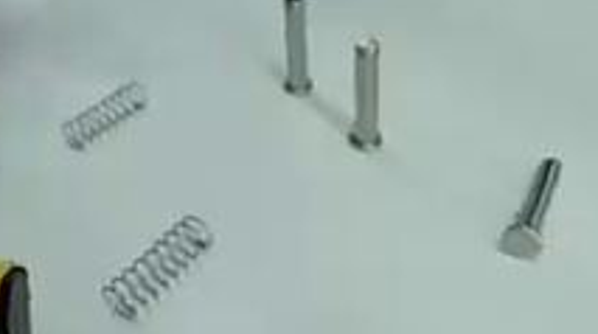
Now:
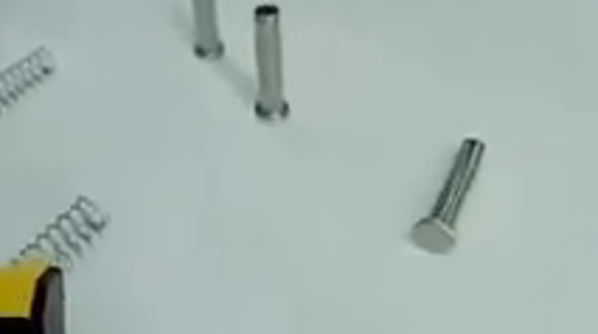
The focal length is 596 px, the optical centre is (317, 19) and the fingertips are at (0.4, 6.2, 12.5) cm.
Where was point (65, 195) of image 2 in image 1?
[170, 216]
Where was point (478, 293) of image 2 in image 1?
[565, 293]
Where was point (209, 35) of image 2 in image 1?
[298, 72]
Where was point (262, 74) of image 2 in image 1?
[359, 107]
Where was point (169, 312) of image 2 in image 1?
[282, 320]
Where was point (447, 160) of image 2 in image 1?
[527, 178]
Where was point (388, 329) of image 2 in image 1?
[489, 328]
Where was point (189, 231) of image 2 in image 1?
[295, 247]
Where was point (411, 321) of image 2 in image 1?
[508, 320]
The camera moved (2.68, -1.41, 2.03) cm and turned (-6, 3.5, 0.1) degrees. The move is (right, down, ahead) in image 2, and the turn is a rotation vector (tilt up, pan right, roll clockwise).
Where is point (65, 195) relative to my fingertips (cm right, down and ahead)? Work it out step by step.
Match in image 1: (170, 216)
Lens distortion: too large to triangulate
Estimated depth ≈ 22.9 cm
Right of the camera ≈ -10.7 cm
Down from the camera ≈ 7.5 cm
Offset = (right, down, depth) - fingertips = (-10.7, 7.5, 22.9) - (0.4, 6.2, 12.5) = (-11.1, 1.3, 10.4) cm
Would the fingertips close on that exact spot? no
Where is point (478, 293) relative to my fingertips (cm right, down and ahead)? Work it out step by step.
Match in image 1: (565, 293)
Lens distortion: too large to triangulate
Estimated depth ≈ 19.2 cm
Right of the camera ≈ 5.8 cm
Down from the camera ≈ 9.8 cm
Offset = (right, down, depth) - fingertips = (5.8, 9.8, 19.2) - (0.4, 6.2, 12.5) = (5.4, 3.6, 6.7) cm
Would the fingertips close on that exact spot? no
